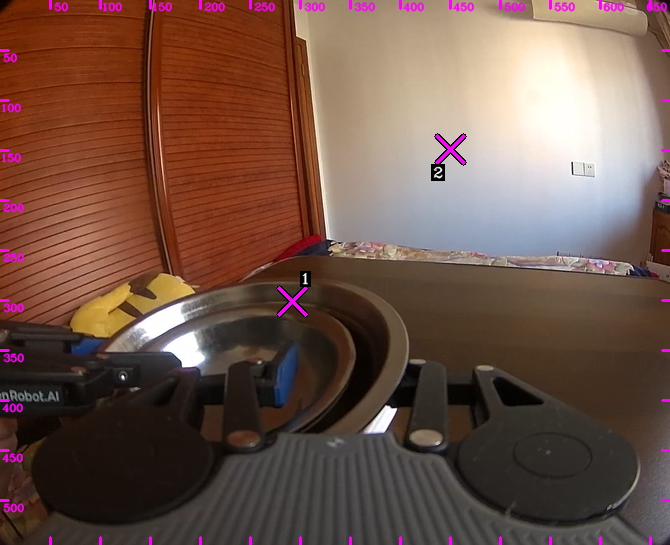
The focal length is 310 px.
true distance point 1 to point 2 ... 2.02 m
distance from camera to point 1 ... 0.18 m
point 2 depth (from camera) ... 1.84 m
